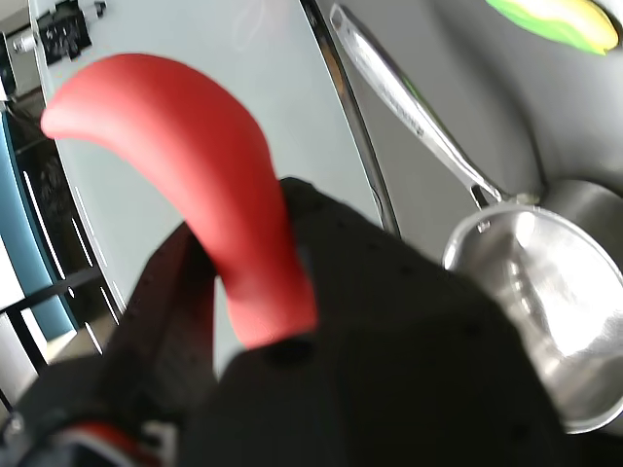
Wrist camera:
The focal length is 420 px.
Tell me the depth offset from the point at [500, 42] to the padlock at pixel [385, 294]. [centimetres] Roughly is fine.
Can't see any padlock
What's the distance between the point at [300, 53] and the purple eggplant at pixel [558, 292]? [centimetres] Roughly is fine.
Not in the image
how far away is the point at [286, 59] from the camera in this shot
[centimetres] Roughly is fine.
54 cm
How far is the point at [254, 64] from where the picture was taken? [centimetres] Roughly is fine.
53 cm
